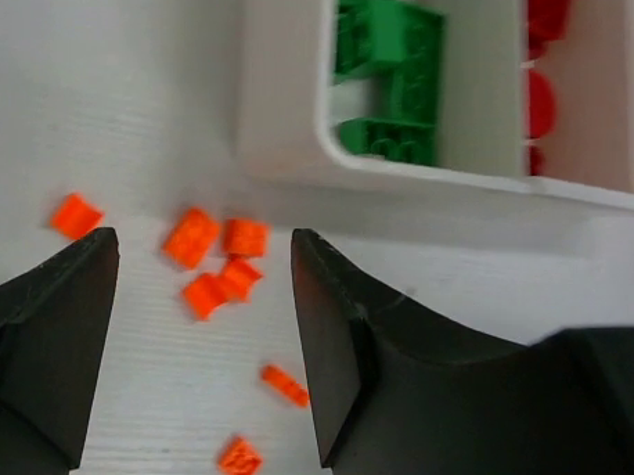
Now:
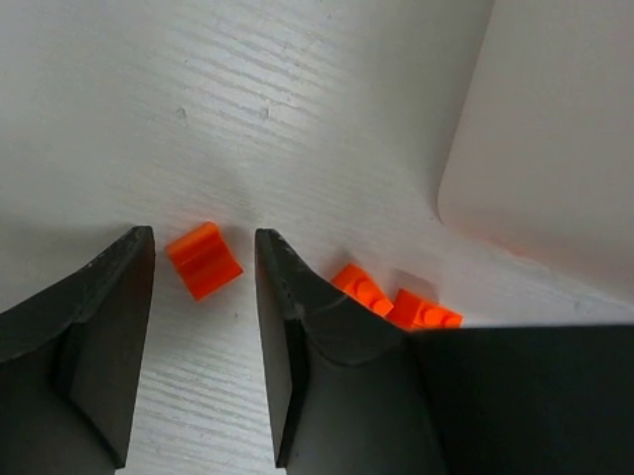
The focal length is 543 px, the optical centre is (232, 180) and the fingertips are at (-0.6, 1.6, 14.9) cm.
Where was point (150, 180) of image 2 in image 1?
[38, 174]
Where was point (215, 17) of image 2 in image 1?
[67, 63]
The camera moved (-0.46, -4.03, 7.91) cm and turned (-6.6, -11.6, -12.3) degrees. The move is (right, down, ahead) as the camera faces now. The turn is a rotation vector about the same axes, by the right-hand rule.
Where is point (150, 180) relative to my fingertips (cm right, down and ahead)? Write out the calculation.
Same point in image 1: (38, 174)
Lens distortion: small
With the camera's turn undone = (38, 174) rotated by (6.6, 11.6, 12.3) degrees = (165, 85)
Parallax in y = 85 − 180 = -95 px
Pixels from centre = 85 − 180 = -95 px
Depth = (focal length × move down − pixels from centre × move ahead) ÷ parallax = (543 × (-4.03) − (-95) × 7.91) ÷ (-95) = (-2188.29 − (-751.45)) ÷ (-95) = -1436.84 ÷ (-95) = 15.1 cm
Right of the camera = (x − centre x) × depth ÷ focal length = (150 − 232) × 15.1 ÷ 543 = -2.3 cm
Down from the camera = (y − centre y) × depth ÷ focal length = (180 − 180) × 15.1 ÷ 543 = 0.0 cm
Offset = (right, down, depth) − fingertips = (-2.3, 0.0, 15.1) − (-0.6, 1.6, 14.9) = (-1.7, -1.6, 0.2) cm
Would the fingertips close on that exact spot? maybe
